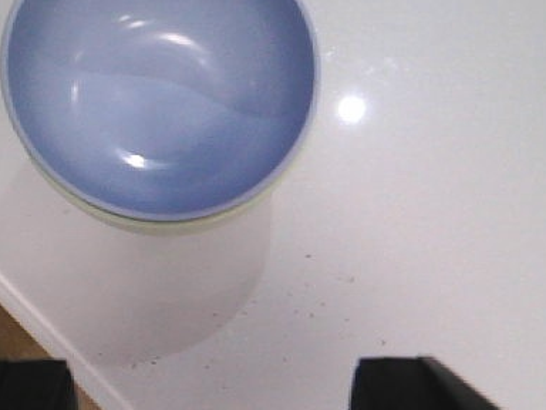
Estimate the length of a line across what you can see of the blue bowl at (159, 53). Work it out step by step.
Physical size ≈ 13.4 cm
Edge pixels: (3, 71), (314, 71)
Apparent size = 314 - 3 = 311 px
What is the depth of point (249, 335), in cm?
33.2
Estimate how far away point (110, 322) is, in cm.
33.4
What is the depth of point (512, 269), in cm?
34.5
